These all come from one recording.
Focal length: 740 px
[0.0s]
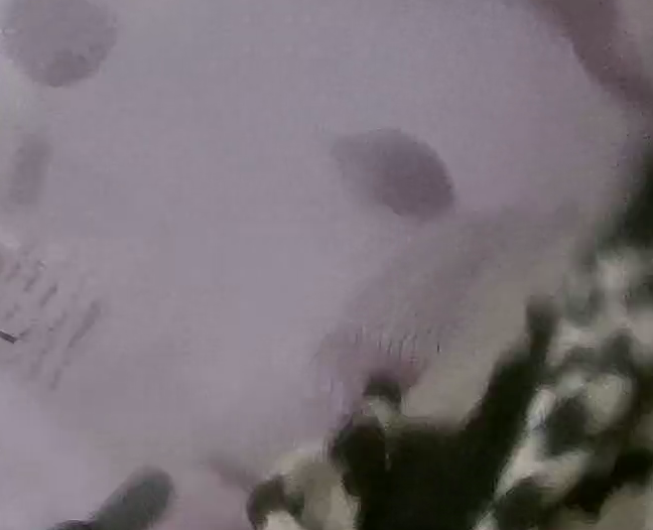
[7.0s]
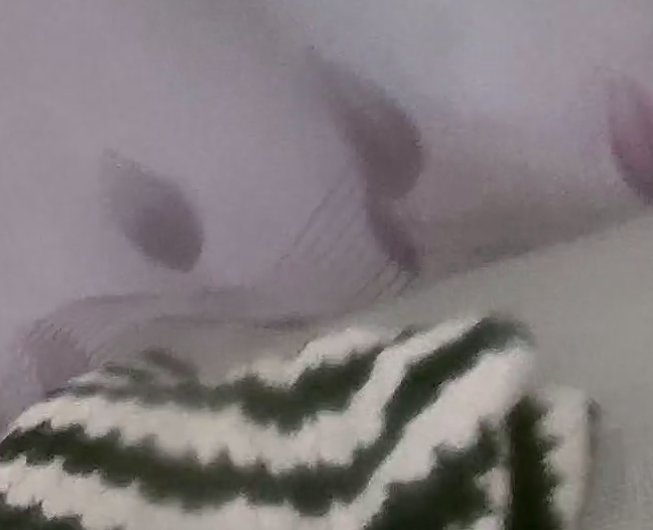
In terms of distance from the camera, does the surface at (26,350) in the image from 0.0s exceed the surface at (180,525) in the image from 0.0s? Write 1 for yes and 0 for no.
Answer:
0
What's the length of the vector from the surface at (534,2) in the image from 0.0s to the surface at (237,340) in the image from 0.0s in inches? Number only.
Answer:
12.3
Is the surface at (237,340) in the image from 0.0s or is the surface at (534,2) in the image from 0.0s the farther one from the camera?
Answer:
surface at (237,340) in the image from 0.0s
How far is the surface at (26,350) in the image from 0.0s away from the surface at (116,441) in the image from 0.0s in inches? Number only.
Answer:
5.1
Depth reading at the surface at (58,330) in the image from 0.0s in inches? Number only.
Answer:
21.3
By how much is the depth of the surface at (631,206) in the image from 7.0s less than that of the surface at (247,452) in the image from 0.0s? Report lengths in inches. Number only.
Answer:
7.5
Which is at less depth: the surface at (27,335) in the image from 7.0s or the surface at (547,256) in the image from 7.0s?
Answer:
surface at (547,256) in the image from 7.0s
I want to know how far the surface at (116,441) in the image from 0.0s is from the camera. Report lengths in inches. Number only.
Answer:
24.4
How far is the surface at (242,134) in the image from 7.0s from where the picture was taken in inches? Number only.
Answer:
17.2
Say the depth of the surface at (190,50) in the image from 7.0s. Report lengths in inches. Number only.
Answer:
16.7
